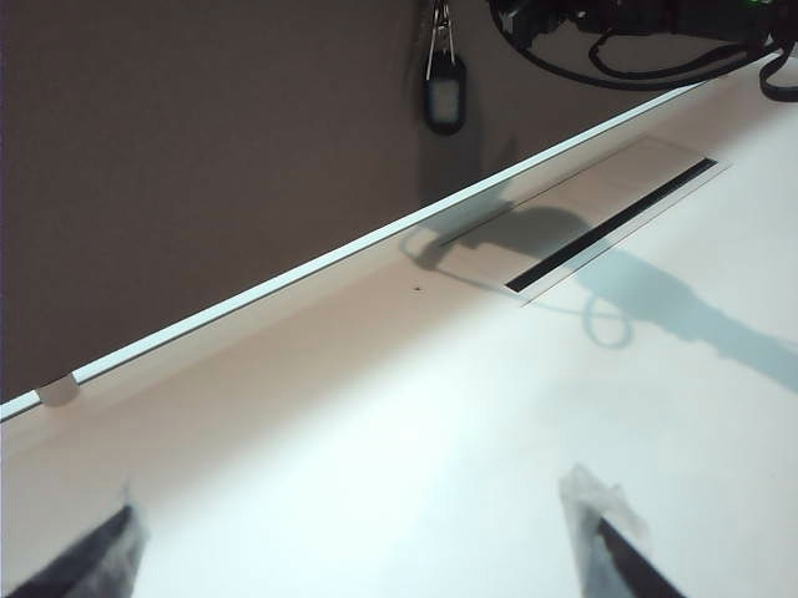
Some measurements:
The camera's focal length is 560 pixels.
the fob at x=445, y=94 along-axis offset from fingertips: 17 in
